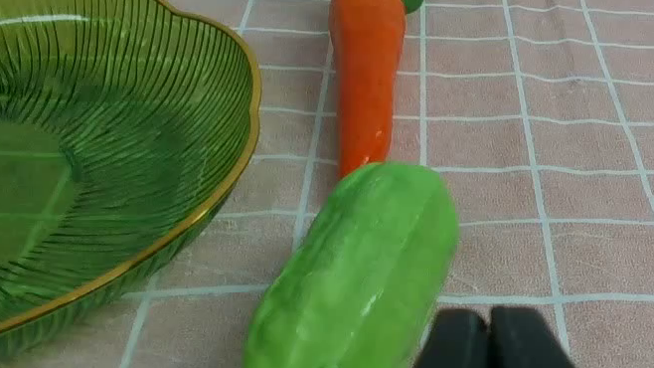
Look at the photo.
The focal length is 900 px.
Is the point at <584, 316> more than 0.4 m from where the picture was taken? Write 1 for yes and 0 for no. 0
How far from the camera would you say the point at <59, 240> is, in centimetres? approximately 34.4 cm
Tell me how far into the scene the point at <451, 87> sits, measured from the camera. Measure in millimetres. approximately 427 mm
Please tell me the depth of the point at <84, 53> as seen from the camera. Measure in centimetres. approximately 42.8 cm
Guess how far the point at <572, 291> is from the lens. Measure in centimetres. approximately 31.4 cm
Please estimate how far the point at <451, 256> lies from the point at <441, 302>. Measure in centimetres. approximately 1.8 cm
